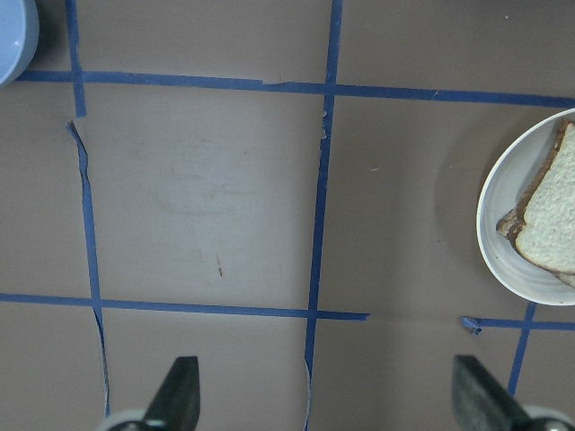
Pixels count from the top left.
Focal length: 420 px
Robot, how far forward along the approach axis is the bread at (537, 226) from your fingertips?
242 millimeters

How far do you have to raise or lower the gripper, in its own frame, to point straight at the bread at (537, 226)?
up by 21 millimeters

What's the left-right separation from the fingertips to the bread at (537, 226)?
right by 222 millimeters

